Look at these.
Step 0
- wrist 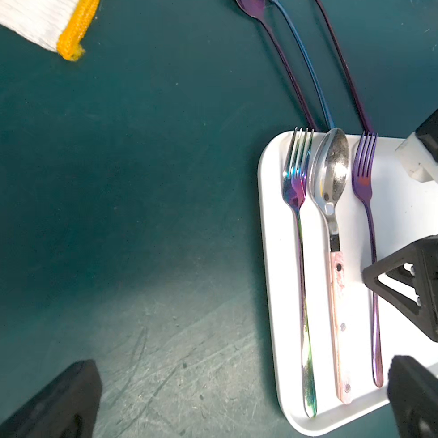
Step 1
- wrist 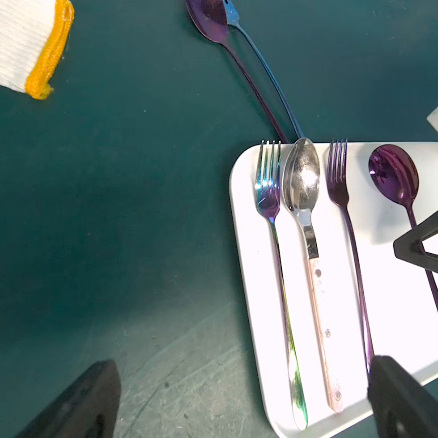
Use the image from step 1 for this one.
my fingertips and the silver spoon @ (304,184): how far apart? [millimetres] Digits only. 173
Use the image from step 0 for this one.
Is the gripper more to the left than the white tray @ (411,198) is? Yep.
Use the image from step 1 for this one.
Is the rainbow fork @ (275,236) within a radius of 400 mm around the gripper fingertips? Yep.
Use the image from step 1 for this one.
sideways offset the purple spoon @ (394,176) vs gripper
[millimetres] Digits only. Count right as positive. 143
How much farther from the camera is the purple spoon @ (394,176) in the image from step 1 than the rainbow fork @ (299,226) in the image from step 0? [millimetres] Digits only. 45
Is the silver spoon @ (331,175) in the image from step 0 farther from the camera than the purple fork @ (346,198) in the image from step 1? Nope.
